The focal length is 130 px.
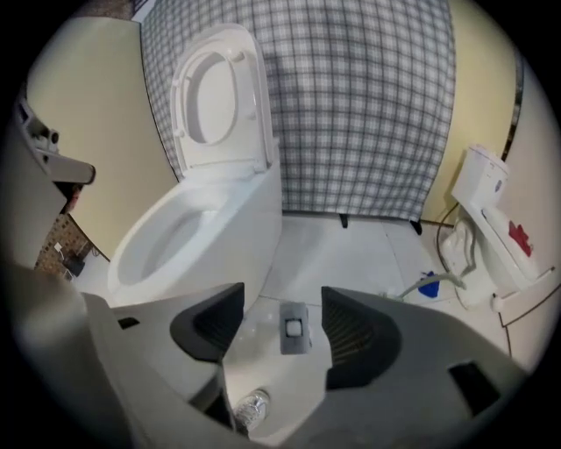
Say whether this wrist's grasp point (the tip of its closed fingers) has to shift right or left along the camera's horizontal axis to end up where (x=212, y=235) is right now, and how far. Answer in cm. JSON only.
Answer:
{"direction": "left", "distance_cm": 12.1}

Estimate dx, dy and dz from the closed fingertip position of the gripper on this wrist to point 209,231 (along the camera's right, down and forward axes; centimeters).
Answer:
(-13.0, -3.6, 13.0)

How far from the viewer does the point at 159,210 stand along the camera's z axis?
338mm

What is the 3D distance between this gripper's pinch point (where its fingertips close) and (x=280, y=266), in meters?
0.563

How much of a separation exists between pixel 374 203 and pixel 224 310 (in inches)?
34.74

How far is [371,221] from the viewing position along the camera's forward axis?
794 millimetres

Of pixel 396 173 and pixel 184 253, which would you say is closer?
pixel 184 253

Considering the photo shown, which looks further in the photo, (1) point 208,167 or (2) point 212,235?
(1) point 208,167

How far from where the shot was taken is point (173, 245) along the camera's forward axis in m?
0.395

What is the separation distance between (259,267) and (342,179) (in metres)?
0.602

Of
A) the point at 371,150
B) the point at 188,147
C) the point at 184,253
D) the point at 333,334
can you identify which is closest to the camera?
the point at 333,334

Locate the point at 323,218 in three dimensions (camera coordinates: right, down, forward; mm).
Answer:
(281, -28, 861)

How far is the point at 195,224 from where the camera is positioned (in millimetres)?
475

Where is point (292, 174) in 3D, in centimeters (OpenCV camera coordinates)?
(6.2, -26.6, 70.5)

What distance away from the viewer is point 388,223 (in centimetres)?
76.0

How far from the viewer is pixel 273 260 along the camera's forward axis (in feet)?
2.216

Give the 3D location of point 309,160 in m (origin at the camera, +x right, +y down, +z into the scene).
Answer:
(0.147, -0.317, 0.630)

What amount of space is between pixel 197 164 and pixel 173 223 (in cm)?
24.4

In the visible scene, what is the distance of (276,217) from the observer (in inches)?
22.40

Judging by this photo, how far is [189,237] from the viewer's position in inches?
17.62

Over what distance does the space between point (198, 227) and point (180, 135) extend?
1.212 feet

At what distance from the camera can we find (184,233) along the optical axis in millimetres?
437

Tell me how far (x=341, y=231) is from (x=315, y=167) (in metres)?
0.405

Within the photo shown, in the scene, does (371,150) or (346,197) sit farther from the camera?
(346,197)

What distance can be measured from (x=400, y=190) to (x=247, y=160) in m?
0.815

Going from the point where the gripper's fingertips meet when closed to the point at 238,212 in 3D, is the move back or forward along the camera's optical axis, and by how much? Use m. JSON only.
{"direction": "forward", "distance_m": 0.174}

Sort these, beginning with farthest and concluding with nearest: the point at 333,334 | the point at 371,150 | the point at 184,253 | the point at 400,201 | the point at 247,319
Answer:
the point at 400,201, the point at 371,150, the point at 247,319, the point at 184,253, the point at 333,334
